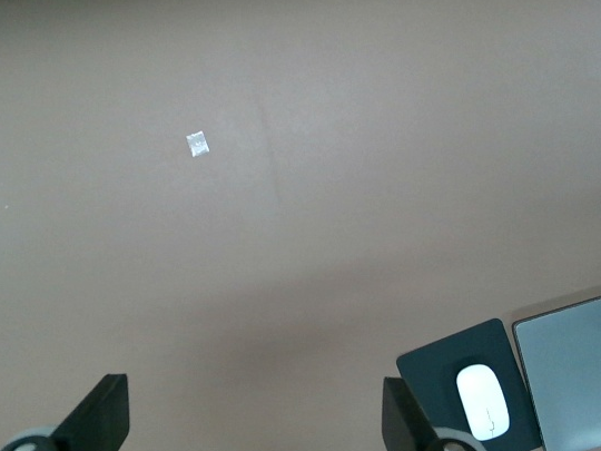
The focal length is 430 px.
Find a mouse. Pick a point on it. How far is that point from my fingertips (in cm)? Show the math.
Where the fingertips would meet: pixel (256, 386), depth ≈ 16.4 cm
Mouse: pixel (484, 398), depth ≈ 60.4 cm
Ahead = object depth - fingertip depth = 60.4 - 16.4 = 44.0 cm
Right of the fingertips ≈ 29.3 cm
Down from the fingertips ≈ 18.4 cm
Straight-line distance = sqrt(ahead^2 + right^2 + down^2) = sqrt(44.0^2 + 29.3^2 + 18.4^2) = 56.0 cm
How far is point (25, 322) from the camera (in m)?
0.603
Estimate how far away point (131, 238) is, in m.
0.597
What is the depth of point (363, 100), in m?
0.587
